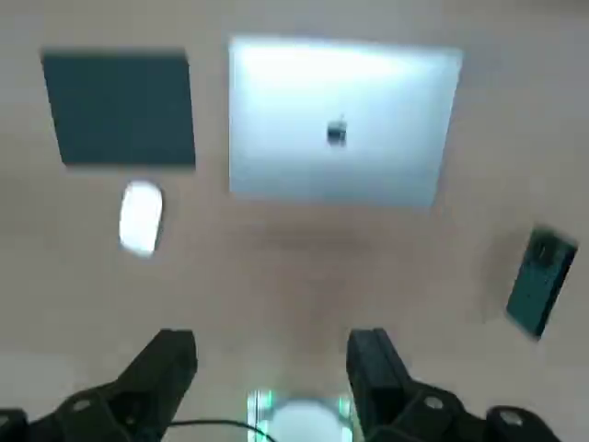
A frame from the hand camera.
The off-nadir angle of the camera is 19°.
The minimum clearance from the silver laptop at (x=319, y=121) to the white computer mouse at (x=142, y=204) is 10.4cm.
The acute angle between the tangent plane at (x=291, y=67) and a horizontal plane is 1°.
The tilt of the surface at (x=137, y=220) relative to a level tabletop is 1°.
